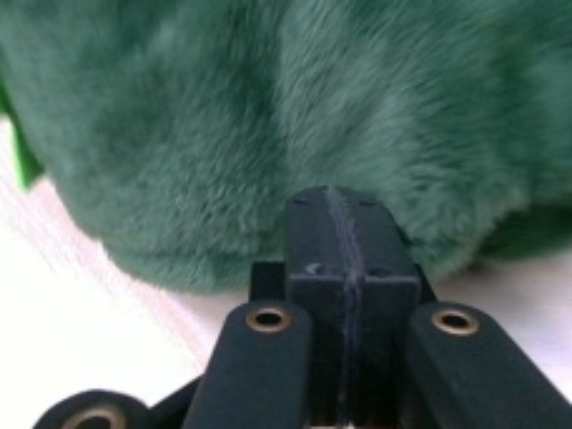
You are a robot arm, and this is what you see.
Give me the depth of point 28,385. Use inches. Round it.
5 in.

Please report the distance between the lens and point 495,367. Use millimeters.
62 mm or so.

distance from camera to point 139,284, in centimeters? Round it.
Around 15 cm.

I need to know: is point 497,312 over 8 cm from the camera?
Yes

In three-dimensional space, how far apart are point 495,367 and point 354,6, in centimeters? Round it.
Estimated: 8 cm.

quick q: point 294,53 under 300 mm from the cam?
Yes

